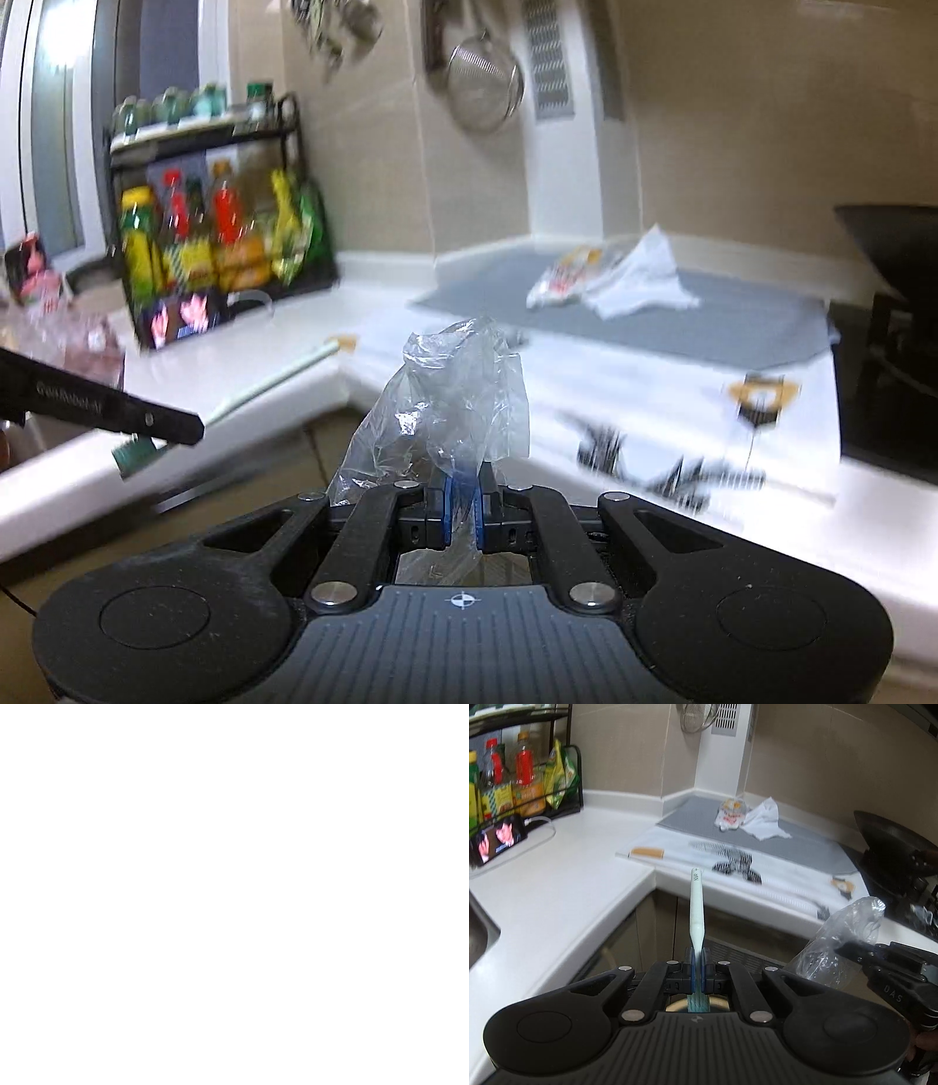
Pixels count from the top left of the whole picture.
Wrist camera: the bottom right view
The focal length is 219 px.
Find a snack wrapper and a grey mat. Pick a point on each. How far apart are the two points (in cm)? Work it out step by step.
Snack wrapper: pixel (729, 814), depth ≈ 57.9 cm
Grey mat: pixel (806, 842), depth ≈ 57.3 cm
Gap in the image plane ≈ 23.8 cm
Depth gap = 57.9 − 57.3 = 0.6 cm
Distance = √(gap in the image plane² + depth gap²) = √(23.8² + 0.6²) = 23.8 cm
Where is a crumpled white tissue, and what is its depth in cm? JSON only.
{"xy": [765, 821], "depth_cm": 58.5}
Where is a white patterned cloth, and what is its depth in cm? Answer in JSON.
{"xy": [777, 880], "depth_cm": 34.6}
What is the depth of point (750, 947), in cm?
41.5
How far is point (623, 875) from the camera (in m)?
0.333
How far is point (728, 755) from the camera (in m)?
0.595
